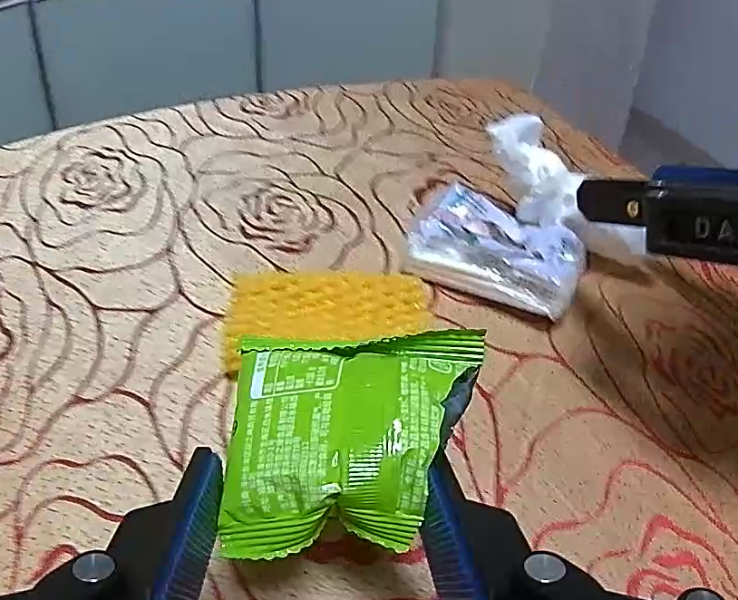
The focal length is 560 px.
Input: Which is farther from the spot the photo was taken from, pixel (312,489) or pixel (74,92)? Use a full sentence.
Output: Of pixel (312,489) and pixel (74,92), the camera is farther from pixel (74,92).
Input: Which is farther from the spot the photo was taken from, pixel (26,65) or pixel (128,354)? Use a full sentence.
Output: Of pixel (26,65) and pixel (128,354), the camera is farther from pixel (26,65).
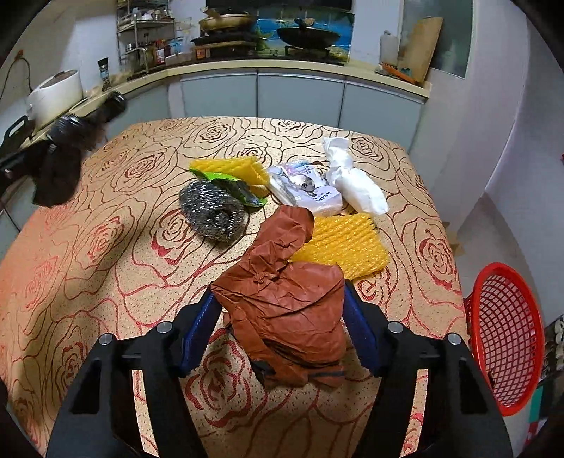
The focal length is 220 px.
Input: Which is farther from the spot the photo was taken from, pixel (336,354) or pixel (182,274)? Use a full sentence.
Output: Of pixel (336,354) and pixel (182,274), the camera is farther from pixel (182,274).
Input: Which is farther from the spot the photo was taken from, pixel (211,405) or pixel (442,333)? Use a full sentence.
Output: Of pixel (211,405) and pixel (442,333), the camera is farther from pixel (442,333).
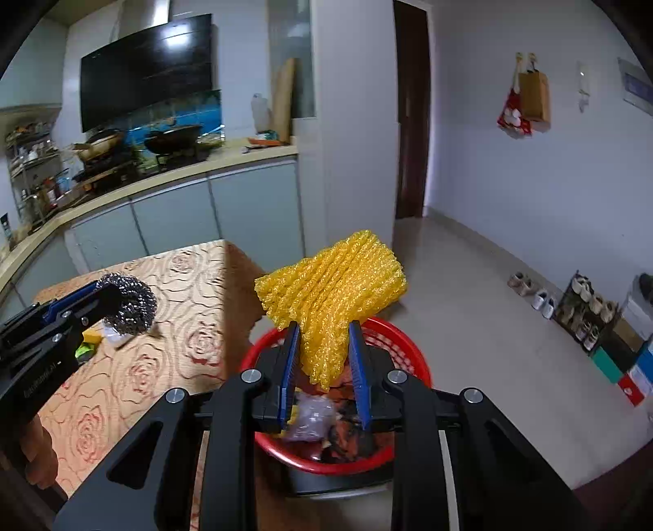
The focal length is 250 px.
Input: Which is farther from the spot the photo was taken from, pixel (160,121) or pixel (364,402)? Use a full sentence.
Output: Of pixel (160,121) and pixel (364,402), the camera is farther from pixel (160,121).
Input: Which is farther from the spot the photo was taken from, pixel (517,230) or pixel (349,64)? Use a full sentence.
Output: Of pixel (517,230) and pixel (349,64), the camera is farther from pixel (517,230).
